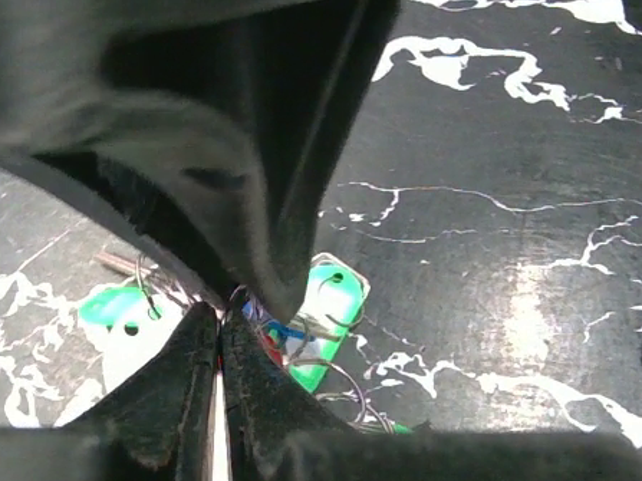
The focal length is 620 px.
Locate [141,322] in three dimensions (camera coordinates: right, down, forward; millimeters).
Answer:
(-64, 29, 214)

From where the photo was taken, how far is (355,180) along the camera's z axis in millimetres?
230

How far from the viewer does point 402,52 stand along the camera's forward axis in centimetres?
24.9

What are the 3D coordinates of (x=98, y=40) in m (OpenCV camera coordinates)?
(-0.014, -0.013, 0.039)

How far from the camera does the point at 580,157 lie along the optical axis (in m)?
0.23

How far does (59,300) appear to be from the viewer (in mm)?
219

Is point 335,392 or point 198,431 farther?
point 335,392

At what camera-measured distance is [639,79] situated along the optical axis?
23.9 cm

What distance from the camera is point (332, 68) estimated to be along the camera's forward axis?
103mm

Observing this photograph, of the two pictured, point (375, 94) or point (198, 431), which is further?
point (375, 94)

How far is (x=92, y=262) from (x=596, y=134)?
18.6 cm

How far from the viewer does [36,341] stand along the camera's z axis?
0.21 m

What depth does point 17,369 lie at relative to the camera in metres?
0.21

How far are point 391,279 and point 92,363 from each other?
10.8 centimetres

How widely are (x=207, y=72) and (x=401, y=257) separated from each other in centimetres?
16.0

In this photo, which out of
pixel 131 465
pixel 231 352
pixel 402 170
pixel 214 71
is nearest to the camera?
pixel 131 465

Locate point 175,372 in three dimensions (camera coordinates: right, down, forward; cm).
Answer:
(-2.3, 2.1, 9.5)

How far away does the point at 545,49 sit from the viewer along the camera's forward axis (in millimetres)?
246

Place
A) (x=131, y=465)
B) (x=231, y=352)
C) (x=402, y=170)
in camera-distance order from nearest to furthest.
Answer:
(x=131, y=465)
(x=231, y=352)
(x=402, y=170)

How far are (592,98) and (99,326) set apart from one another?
0.20 meters

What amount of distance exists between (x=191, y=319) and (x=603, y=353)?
138 mm

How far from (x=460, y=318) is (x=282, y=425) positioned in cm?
14.2

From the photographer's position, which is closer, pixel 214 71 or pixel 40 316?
pixel 214 71
